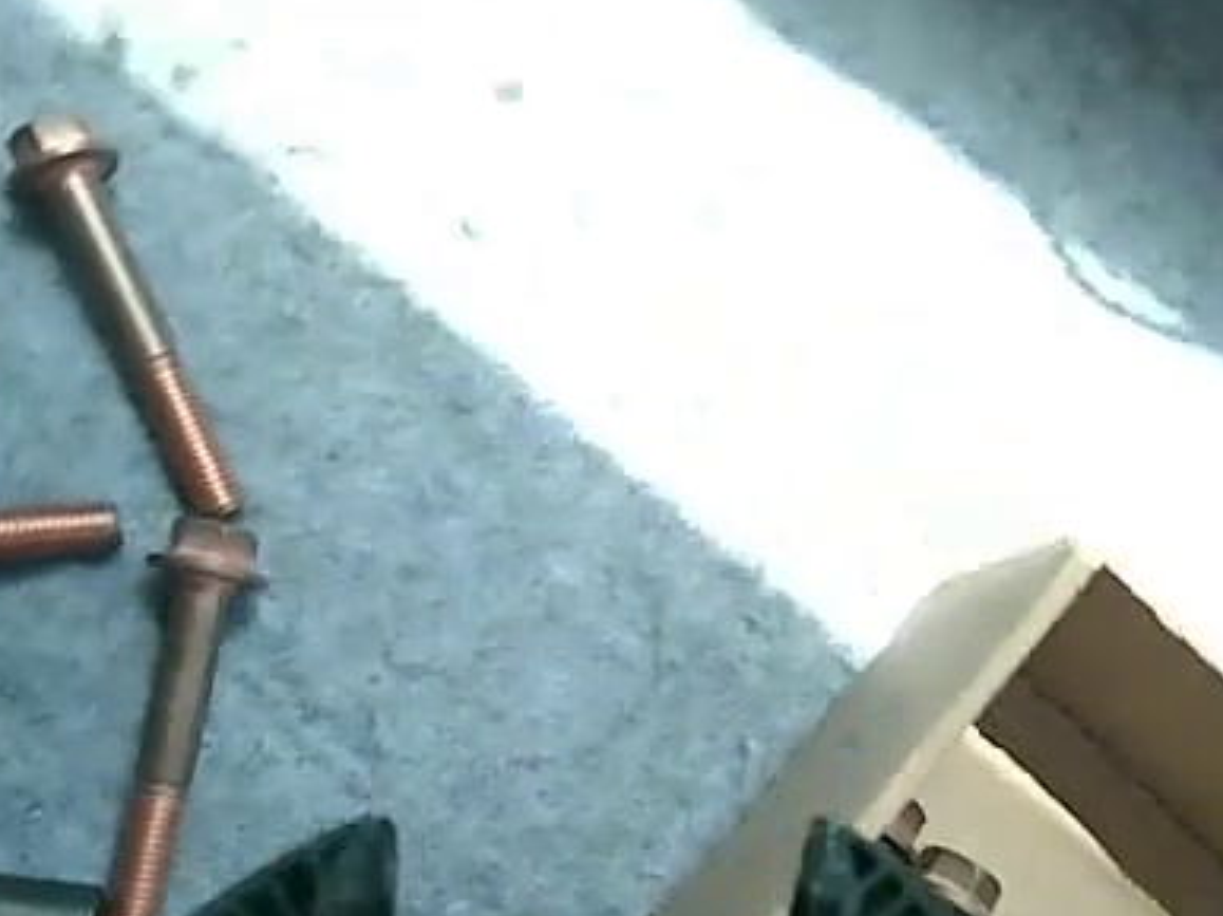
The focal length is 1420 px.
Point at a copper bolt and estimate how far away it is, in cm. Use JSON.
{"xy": [61, 153], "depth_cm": 24.4}
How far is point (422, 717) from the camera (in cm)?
25.7
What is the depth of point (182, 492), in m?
0.255
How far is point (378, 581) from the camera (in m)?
0.260
